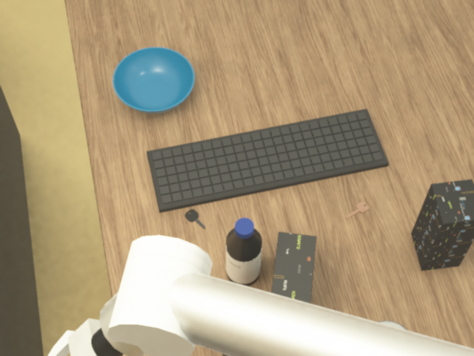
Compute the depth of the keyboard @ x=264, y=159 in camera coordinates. 1.49 metres
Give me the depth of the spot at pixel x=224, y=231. 1.43 metres
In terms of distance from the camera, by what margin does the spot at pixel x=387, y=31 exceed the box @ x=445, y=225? 0.43 metres
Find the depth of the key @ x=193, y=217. 1.44 metres
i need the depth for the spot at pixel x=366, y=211 1.45 metres
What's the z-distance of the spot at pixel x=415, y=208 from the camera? 1.46 metres
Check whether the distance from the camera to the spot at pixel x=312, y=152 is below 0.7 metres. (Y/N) N
